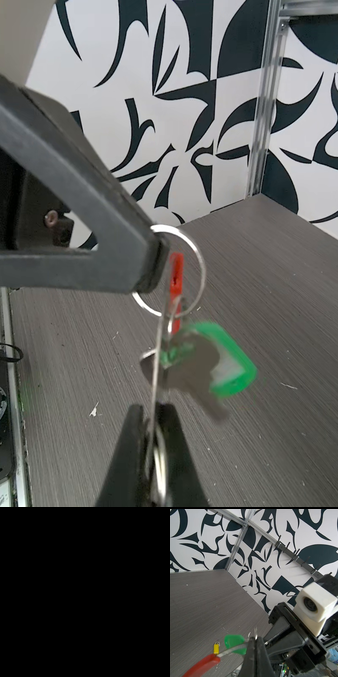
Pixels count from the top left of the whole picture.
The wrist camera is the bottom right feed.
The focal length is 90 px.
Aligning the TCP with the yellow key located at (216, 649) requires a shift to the left.
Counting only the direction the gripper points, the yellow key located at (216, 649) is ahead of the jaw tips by 19.2 cm.
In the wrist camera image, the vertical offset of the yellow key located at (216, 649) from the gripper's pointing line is 30.6 cm down.
